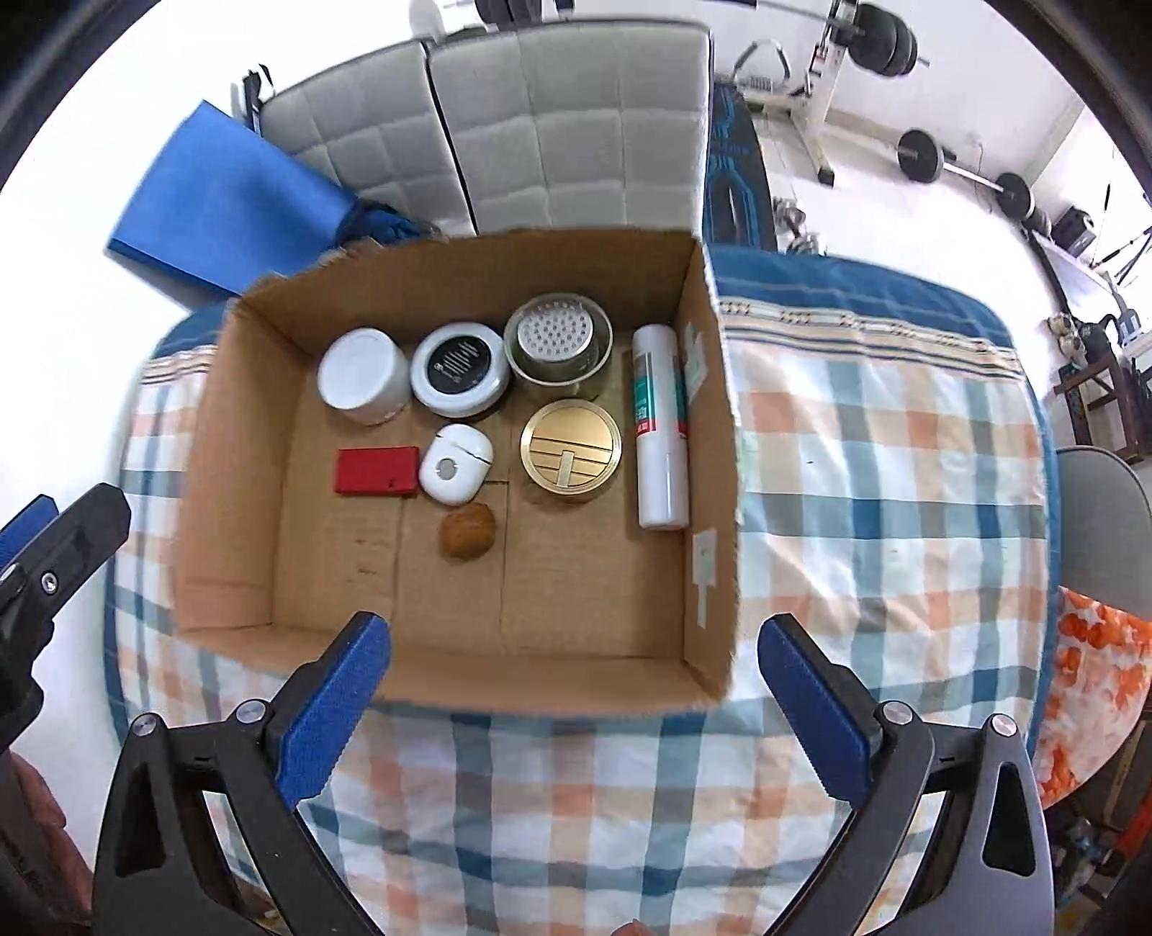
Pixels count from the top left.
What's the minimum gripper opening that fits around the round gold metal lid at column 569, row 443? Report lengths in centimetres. The span of the round gold metal lid at column 569, row 443 from edge to edge is 6.3 cm.
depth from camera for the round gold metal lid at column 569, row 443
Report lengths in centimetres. The round gold metal lid at column 569, row 443 is at a depth of 27.6 cm.
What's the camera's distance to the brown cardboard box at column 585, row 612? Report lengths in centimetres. The camera is separated from the brown cardboard box at column 585, row 612 by 28.0 cm.
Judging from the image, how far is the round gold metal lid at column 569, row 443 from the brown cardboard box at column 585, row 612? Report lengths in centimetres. Measured in 3D, the distance from the round gold metal lid at column 569, row 443 to the brown cardboard box at column 585, row 612 is 10.9 cm.
